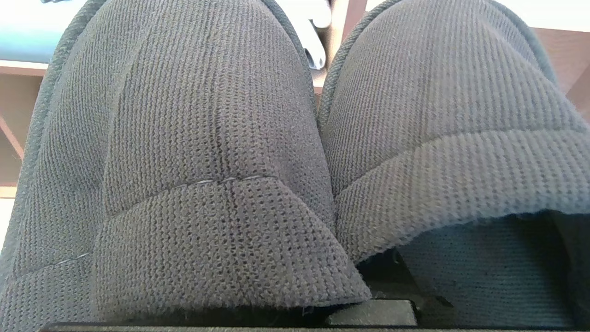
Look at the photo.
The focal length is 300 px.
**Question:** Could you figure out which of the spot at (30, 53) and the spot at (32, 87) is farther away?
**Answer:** Measured from the camera, the farther of the spot at (30, 53) and the spot at (32, 87) is the spot at (32, 87).

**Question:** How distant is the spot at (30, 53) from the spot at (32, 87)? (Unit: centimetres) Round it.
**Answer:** In the real scene, the spot at (32, 87) and the spot at (30, 53) are separated by 21 cm, point to point.

